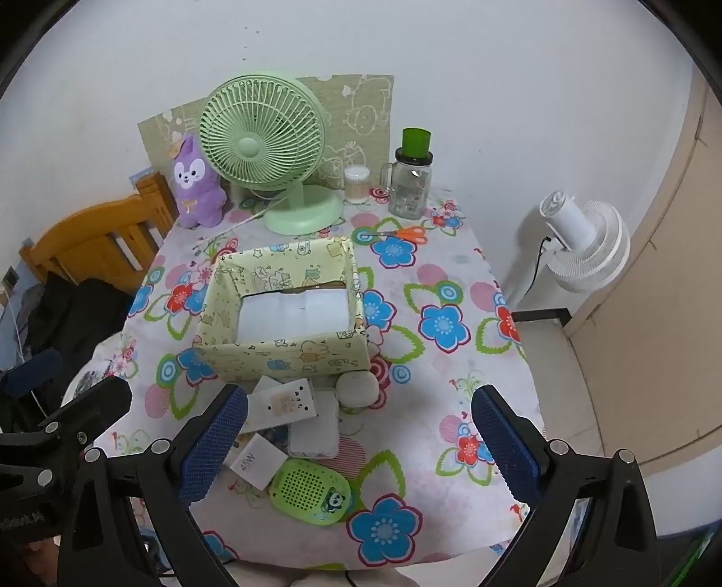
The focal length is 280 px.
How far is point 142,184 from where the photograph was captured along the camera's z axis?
480 mm

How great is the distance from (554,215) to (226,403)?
0.733 meters

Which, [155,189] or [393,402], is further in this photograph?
[155,189]

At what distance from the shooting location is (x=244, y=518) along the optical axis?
24.4 centimetres

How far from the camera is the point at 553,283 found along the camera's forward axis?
3.361ft

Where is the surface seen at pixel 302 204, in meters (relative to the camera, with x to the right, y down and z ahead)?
(-0.118, -0.219, 0.546)

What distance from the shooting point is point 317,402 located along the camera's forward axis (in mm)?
311

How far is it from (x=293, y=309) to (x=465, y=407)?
11.19 inches

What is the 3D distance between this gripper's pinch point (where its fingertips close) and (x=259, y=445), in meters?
0.217

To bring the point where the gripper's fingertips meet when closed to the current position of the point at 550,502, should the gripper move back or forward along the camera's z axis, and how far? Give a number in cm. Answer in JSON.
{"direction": "back", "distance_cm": 8.7}

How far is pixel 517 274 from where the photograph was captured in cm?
93.5

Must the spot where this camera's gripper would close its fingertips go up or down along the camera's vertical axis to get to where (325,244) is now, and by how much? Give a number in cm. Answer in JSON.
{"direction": "up", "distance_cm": 12.4}

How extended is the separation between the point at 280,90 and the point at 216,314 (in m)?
0.315

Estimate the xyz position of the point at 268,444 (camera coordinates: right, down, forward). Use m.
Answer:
(-0.103, 0.154, 0.276)

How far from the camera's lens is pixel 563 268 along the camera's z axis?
1.951 ft

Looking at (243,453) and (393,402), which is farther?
(393,402)

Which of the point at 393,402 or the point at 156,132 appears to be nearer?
the point at 393,402

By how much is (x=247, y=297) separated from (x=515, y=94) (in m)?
0.722

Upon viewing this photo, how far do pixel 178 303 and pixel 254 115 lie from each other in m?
0.346

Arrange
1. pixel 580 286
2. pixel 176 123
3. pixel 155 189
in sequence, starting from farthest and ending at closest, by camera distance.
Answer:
pixel 580 286, pixel 155 189, pixel 176 123

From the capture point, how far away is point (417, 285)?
449mm

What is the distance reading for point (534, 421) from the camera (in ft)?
1.014

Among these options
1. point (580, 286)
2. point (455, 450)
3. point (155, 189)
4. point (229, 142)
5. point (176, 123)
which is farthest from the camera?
point (580, 286)

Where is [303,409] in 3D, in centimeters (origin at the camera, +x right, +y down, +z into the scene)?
(-5.9, 10.7, 27.9)

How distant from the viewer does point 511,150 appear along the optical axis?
54.4cm

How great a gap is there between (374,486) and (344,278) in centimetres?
28.9

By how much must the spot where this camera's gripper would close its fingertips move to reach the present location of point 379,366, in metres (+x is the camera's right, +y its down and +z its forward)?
(0.027, 0.041, 0.238)
